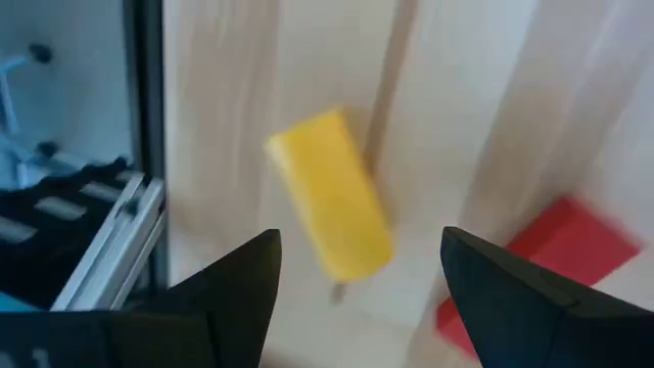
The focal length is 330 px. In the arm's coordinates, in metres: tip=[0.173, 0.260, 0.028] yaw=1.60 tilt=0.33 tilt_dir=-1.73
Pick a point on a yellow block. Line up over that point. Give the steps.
Yellow block: at (332, 194)
Where the gripper would land: (378, 215)
Error right in the picture ≈ -0.017 m
Error up in the picture ≈ 0.008 m
Picture right, in the arm's axes = (cos(yaw), sin(yaw)) = (cos(1.60), sin(1.60)) = (-0.029, 1.000)
Picture up, in the arm's axes = (-sin(yaw), cos(yaw)) = (-1.000, -0.029)
Move = error right × picture right + error up × picture up = -0.017 × (-0.029, 1.000) + 0.008 × (-1.000, -0.029) = (-0.008, -0.017) m
Goal = tip + move = (0.173, 0.260) + (-0.008, -0.017) = (0.165, 0.243) m
Distance to move = √((-0.008)² + (-0.017)²) = 0.019 m
Lined up before moving (within 0.02 m)? 0.019 < 0.02, so yes
